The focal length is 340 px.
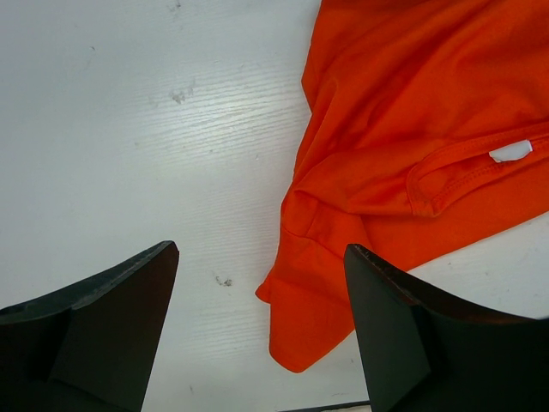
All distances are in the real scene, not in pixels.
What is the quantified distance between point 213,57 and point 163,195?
0.468 feet

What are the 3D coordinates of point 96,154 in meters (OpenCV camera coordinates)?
(-0.176, -0.058, 0.335)

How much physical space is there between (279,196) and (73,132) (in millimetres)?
218

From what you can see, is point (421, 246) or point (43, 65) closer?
point (421, 246)

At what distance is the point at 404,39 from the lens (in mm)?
274

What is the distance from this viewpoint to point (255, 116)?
322mm

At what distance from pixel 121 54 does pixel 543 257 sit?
44.8 centimetres

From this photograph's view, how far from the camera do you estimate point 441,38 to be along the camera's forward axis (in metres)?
0.276

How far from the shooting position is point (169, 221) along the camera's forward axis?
0.333 m

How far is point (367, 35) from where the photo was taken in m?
0.290

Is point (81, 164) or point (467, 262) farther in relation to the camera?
point (81, 164)

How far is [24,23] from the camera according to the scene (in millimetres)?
335

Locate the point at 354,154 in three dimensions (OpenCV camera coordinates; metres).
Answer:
(0.064, -0.043, 0.257)

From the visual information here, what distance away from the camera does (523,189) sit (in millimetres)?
272

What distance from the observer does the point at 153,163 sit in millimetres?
331

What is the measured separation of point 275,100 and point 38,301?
0.906ft

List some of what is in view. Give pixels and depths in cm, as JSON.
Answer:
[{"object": "shirt", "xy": [412, 146], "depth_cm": 26.7}]

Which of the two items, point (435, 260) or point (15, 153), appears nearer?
point (435, 260)
